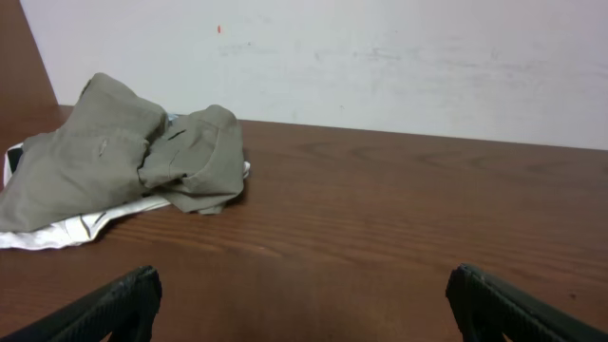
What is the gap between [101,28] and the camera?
55.3 centimetres

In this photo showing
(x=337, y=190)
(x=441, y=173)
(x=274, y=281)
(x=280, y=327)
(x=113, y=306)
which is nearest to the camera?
(x=113, y=306)

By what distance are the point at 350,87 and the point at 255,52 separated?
0.607 feet

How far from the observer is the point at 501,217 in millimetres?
397

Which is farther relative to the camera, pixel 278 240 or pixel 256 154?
pixel 256 154

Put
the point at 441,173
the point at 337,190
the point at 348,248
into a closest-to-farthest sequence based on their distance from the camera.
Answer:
1. the point at 348,248
2. the point at 337,190
3. the point at 441,173

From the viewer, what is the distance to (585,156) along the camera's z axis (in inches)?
22.59

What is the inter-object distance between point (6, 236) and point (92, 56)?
1.354 ft

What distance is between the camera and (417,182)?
17.90 inches

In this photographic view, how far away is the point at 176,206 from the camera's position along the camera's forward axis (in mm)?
358

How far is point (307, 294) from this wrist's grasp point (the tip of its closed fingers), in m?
0.201

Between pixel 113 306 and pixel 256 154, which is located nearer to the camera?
pixel 113 306

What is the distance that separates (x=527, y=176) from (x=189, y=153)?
51.0cm

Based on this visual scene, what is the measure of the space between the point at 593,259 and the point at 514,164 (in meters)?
0.218

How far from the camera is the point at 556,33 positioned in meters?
0.508

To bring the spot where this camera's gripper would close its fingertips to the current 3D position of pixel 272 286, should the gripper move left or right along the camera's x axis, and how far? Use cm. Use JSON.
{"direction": "left", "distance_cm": 3.1}

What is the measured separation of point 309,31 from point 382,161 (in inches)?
10.13

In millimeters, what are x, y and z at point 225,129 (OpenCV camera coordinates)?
(-104, -54, 398)

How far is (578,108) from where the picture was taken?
1.863 feet

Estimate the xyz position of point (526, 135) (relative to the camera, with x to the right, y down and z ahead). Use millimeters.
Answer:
(433, -71, 600)

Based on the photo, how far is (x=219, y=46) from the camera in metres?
0.555

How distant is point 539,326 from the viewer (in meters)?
0.061

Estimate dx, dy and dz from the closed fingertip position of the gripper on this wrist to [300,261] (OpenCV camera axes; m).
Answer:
(-0.005, 0.058, 0.218)

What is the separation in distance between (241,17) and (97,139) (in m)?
0.328

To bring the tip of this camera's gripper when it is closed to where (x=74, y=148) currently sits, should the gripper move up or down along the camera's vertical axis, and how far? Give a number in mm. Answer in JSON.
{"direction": "up", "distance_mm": 58}

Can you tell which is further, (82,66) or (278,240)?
(82,66)

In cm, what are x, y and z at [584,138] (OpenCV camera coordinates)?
(54.3, -6.5, 59.6)
